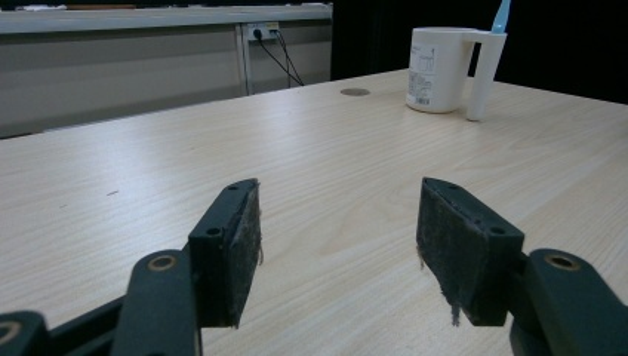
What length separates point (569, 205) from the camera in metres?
0.233

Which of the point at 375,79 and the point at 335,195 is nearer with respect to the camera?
the point at 335,195

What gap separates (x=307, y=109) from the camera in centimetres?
43.5

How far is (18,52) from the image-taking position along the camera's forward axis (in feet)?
3.690

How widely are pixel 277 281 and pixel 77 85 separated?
1477mm

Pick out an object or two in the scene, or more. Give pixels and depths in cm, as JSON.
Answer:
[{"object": "mug", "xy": [439, 68], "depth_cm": 38.2}]

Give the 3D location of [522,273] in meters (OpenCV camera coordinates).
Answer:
(0.044, 0.020, 0.068)

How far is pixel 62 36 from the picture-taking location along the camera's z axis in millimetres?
1171

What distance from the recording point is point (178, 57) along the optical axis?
4.648 feet

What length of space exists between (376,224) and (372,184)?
0.053 metres

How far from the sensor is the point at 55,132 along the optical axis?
35.7 cm

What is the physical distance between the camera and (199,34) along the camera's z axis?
142.9 cm

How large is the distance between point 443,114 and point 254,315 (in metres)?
0.357

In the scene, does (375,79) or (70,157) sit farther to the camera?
(375,79)

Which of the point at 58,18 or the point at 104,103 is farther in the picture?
the point at 104,103

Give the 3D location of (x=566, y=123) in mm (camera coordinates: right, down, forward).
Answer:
(304, -65, 384)

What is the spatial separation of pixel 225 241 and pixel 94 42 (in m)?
1.518

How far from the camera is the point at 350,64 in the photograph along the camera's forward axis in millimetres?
1500
